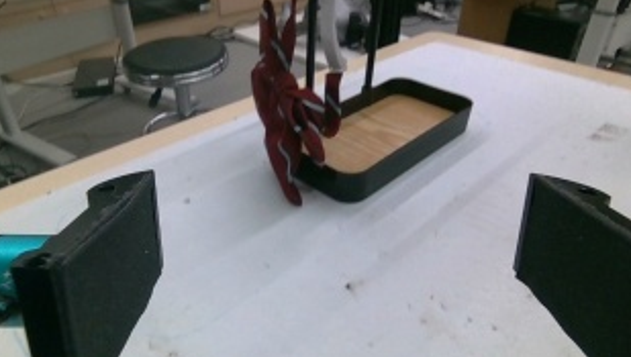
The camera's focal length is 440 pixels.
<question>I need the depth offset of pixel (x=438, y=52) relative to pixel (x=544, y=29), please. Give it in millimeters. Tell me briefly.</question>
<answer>I'd say -1352 mm.</answer>
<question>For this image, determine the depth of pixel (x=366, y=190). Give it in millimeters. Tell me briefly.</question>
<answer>The camera is 362 mm from pixel (x=366, y=190).</answer>
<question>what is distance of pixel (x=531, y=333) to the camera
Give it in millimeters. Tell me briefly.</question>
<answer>About 264 mm.</answer>
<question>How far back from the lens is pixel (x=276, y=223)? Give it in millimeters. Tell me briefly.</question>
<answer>Depth: 340 mm.</answer>
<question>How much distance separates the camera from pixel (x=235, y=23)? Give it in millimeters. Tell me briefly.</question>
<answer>Looks like 2934 mm.</answer>
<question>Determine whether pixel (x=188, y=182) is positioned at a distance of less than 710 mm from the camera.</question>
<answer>yep</answer>
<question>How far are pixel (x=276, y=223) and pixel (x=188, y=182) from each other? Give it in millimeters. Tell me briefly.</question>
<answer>~96 mm</answer>
